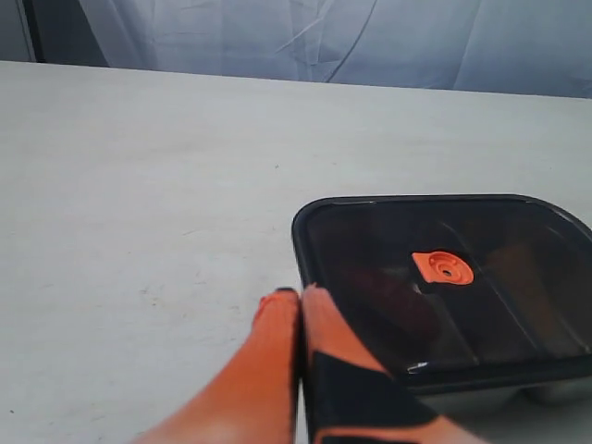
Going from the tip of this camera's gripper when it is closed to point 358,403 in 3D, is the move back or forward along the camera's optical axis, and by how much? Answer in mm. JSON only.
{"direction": "back", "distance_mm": 52}

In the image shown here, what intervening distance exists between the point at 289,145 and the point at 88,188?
0.218m

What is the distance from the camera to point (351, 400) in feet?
0.226

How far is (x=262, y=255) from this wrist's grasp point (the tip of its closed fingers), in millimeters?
257

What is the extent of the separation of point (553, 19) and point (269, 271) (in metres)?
0.693

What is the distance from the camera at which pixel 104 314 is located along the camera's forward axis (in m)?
0.312

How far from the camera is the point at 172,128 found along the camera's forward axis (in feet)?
1.730

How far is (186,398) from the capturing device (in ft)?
0.890

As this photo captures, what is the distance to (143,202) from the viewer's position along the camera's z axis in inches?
16.28

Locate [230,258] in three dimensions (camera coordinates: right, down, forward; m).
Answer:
(-0.051, 0.046, 0.368)

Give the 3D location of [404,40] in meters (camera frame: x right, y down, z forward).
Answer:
(0.182, -0.267, 0.756)

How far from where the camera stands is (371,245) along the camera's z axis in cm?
33.6

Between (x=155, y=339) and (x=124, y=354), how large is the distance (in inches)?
0.82

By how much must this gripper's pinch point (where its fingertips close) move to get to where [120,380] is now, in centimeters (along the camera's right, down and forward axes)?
(-10.6, 7.6, 15.6)

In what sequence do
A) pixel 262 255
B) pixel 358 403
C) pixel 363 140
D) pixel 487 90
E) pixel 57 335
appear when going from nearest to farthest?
1. pixel 358 403
2. pixel 57 335
3. pixel 262 255
4. pixel 363 140
5. pixel 487 90

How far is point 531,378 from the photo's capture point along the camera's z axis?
0.236 meters

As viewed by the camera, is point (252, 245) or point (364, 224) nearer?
point (364, 224)

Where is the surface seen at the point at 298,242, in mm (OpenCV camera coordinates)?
(3, 27, 293)

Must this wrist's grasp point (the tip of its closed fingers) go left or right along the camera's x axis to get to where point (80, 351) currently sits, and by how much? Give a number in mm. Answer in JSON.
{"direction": "left", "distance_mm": 135}

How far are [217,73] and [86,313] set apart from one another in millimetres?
528

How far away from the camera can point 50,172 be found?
0.433m

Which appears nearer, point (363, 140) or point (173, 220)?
point (173, 220)

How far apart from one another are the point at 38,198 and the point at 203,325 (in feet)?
0.667

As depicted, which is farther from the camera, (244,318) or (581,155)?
(581,155)

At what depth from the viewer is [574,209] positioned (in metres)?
0.485

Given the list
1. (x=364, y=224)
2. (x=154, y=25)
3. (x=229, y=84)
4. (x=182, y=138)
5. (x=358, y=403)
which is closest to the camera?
(x=358, y=403)

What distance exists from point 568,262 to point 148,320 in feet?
1.008
